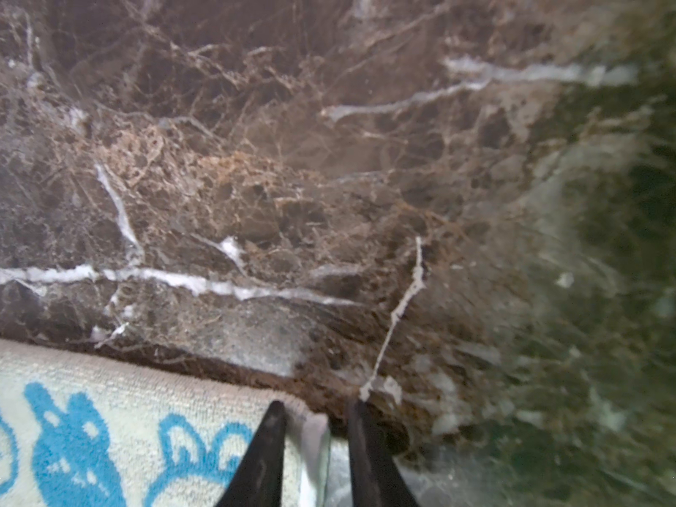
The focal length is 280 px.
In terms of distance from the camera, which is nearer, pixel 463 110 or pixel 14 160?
pixel 463 110

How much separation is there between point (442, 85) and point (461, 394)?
0.289ft

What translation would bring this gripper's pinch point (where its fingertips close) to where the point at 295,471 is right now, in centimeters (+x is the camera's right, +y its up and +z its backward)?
(-0.7, -2.2, -0.6)

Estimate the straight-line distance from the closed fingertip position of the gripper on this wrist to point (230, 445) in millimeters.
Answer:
32

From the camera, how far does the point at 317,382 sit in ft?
0.325

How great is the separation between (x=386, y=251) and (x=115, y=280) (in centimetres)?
10.7

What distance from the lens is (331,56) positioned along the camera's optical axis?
90mm

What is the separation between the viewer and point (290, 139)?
93 millimetres

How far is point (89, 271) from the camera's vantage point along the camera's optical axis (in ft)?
0.359

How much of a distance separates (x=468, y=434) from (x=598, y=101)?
9.6 centimetres

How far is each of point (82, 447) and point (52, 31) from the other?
0.157 meters

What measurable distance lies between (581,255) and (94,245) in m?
0.169

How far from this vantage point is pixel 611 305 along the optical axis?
8.5cm

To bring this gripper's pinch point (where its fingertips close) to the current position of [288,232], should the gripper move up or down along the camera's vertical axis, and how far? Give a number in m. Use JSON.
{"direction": "up", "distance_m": 0.057}

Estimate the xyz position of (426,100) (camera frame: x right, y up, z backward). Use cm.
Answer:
(2.6, 4.3, -8.7)

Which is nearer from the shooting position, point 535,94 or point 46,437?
point 535,94

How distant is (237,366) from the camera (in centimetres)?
10.3

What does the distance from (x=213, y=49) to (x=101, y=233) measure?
7.9 cm

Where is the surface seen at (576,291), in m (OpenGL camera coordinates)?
(0.067, -0.010, -0.086)

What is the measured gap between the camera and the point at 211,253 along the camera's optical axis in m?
0.101

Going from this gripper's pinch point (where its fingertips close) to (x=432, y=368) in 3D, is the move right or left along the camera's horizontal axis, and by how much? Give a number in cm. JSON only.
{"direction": "right", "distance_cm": 3.8}

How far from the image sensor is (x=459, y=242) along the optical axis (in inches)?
3.49

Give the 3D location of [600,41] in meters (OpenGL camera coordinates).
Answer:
(0.068, 0.052, -0.080)

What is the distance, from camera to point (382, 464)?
67 mm

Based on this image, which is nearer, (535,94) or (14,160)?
(535,94)
